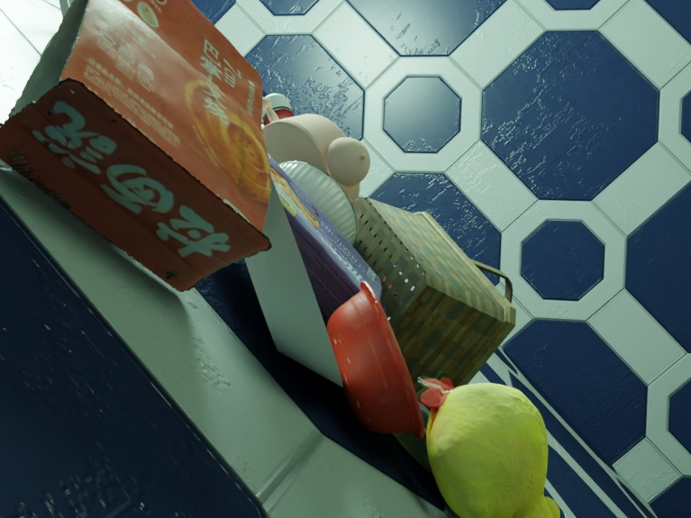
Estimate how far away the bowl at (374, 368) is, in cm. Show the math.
Opposite edges: (360, 281), (418, 437)
Physical span ≈ 13.0 cm
Span in pixels = √((418 - 360)² + (437 - 281)²) = 166 px
Focal length ≈ 830 px
Distance from the camera = focal length · physical span / span in pixels = 830 · 13.0 / 166 = 65.0 cm
